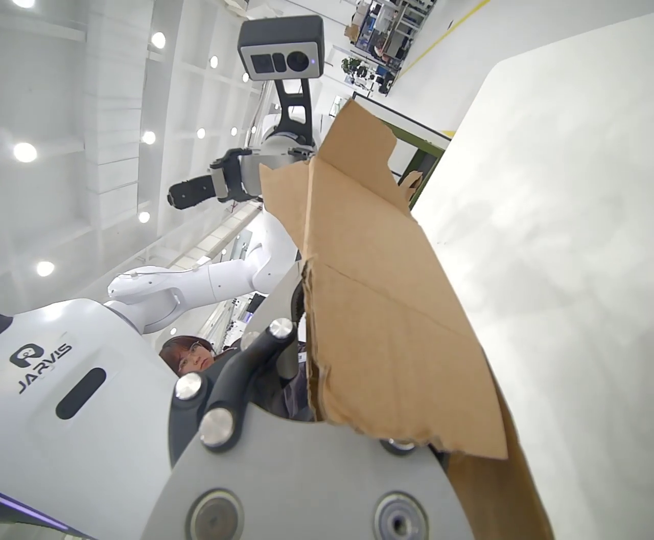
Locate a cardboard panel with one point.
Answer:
(377, 307)

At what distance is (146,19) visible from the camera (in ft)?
10.283

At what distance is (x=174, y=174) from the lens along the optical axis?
489.8cm

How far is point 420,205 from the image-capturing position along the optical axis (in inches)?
23.52

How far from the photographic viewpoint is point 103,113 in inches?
130.24

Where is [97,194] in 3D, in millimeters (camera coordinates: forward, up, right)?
(3737, 1024, -3530)

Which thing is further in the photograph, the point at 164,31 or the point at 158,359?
the point at 164,31

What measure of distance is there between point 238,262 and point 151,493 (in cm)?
40.7

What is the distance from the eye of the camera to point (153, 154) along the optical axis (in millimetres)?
4313

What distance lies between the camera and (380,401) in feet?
0.201

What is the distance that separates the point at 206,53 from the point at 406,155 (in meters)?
5.118

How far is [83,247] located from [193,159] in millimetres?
2663

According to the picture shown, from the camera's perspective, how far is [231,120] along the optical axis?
5.768 m

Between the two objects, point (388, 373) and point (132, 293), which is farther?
point (132, 293)

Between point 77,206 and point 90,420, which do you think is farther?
point 77,206

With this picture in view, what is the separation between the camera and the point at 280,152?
0.224 meters

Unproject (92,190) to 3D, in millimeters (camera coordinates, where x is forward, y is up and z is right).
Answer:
(3727, 1083, -3616)

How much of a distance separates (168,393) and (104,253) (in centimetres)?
522.6
